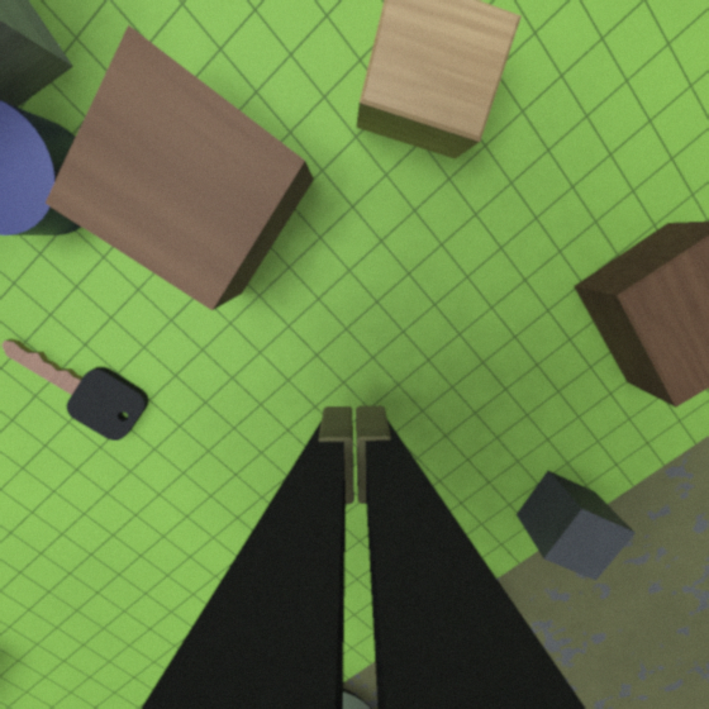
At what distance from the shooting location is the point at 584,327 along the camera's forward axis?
147 millimetres

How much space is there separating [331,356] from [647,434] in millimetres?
134

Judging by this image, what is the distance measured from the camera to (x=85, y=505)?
163mm

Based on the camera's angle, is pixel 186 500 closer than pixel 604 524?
No

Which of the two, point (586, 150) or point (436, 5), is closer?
point (436, 5)

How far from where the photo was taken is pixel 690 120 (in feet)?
0.419

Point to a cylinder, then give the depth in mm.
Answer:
[31, 172], 108 mm

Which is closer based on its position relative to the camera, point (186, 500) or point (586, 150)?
point (586, 150)

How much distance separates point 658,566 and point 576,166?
0.597 feet

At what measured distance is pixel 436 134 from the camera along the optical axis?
0.109m

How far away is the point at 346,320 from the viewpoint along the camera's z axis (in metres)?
0.144

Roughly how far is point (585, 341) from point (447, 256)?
0.207ft

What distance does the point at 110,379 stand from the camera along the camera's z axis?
0.143 meters

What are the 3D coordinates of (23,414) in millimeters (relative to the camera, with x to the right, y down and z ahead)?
(-127, 23, 150)

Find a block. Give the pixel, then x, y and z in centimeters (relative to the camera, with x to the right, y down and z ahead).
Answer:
[177, 176], at (-4.4, -4.4, 9.8)

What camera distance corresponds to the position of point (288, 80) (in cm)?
12.1

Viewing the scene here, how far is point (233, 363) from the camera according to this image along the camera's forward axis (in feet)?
0.483

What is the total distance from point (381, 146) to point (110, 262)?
100 millimetres

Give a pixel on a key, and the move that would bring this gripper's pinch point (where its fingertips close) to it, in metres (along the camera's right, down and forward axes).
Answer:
(87,393), offset (-0.099, -0.011, 0.021)

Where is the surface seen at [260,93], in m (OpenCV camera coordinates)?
(-0.029, -0.081, 0.122)
